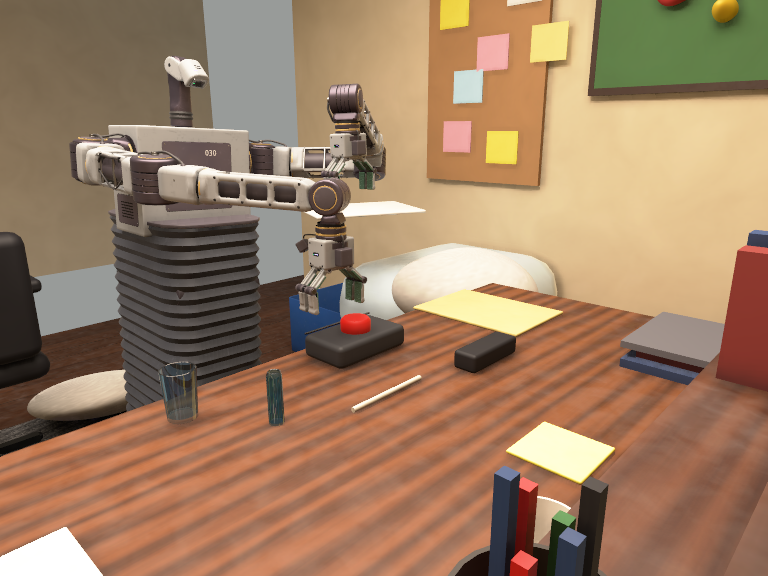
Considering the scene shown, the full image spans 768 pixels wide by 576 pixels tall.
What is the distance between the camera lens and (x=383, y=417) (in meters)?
0.96

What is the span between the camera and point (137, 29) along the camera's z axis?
507.6 cm

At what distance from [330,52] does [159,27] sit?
2563 millimetres

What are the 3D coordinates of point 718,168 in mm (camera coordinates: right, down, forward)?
(1332, -476, 2231)

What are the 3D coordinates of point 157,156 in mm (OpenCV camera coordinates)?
(-482, -280, 1192)

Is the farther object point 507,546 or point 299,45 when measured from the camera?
point 299,45

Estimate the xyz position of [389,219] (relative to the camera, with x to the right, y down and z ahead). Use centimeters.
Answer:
(3.5, -43.0, 351.7)

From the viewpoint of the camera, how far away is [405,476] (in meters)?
0.79

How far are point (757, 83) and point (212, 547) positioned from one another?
2358 mm

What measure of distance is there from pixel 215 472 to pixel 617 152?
2.28 meters

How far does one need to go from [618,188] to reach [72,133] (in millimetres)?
4503

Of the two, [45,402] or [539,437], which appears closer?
[539,437]

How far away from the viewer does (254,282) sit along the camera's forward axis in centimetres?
168.3

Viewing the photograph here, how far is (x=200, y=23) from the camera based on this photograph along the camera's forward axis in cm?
548.6

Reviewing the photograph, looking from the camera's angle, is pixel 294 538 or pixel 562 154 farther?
pixel 562 154

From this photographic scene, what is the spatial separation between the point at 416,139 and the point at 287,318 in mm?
1449

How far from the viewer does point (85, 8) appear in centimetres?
474.5

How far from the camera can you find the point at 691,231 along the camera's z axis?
7.692 feet

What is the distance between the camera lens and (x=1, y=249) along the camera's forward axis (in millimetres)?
1702

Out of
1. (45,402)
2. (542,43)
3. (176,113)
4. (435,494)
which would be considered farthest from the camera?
(542,43)

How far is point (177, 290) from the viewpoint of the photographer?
1.52 meters

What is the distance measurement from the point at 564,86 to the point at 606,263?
2.764ft

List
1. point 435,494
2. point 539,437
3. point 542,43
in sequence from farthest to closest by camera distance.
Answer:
point 542,43, point 539,437, point 435,494
